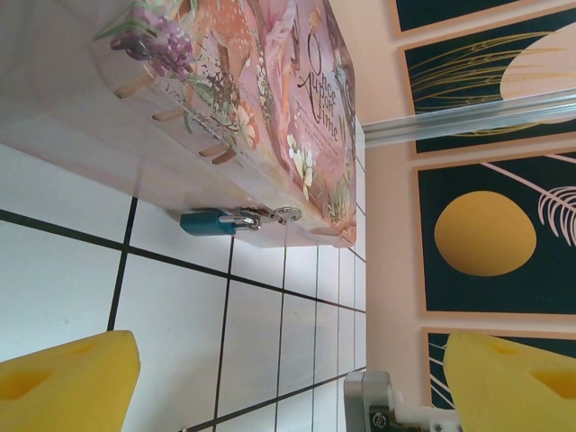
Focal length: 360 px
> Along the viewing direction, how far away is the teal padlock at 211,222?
20.3cm
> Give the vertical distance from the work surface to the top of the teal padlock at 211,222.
5.1cm
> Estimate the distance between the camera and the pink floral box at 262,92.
15.5cm
